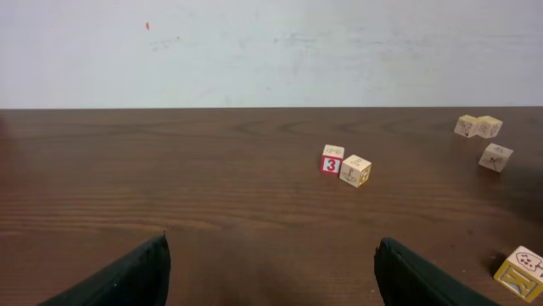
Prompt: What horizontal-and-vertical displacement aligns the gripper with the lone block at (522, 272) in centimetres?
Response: 22.3 centimeters to the right, 13.0 centimeters down

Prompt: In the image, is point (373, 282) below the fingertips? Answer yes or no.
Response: yes

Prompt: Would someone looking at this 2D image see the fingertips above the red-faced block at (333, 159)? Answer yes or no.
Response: no

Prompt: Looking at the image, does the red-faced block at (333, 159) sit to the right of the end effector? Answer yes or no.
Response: yes

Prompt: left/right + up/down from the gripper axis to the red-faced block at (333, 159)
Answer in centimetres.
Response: 8.6 centimeters to the right, 10.9 centimeters down

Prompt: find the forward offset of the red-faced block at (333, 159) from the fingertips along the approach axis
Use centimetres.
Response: 28.0 centimeters

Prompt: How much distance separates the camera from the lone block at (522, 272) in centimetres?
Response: 24.4 centimeters

